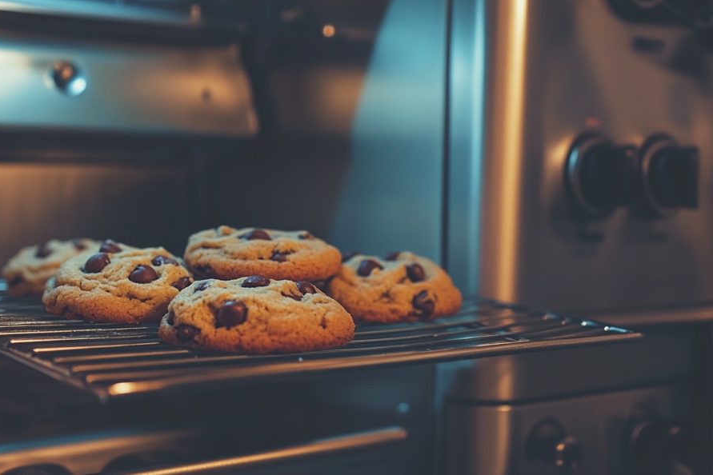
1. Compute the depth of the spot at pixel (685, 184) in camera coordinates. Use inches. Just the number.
26.4
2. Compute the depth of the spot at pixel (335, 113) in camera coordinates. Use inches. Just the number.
29.4
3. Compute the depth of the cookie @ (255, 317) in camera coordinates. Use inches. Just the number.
21.0
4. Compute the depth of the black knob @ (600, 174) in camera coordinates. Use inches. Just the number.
25.9
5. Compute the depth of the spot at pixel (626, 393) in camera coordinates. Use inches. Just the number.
26.8
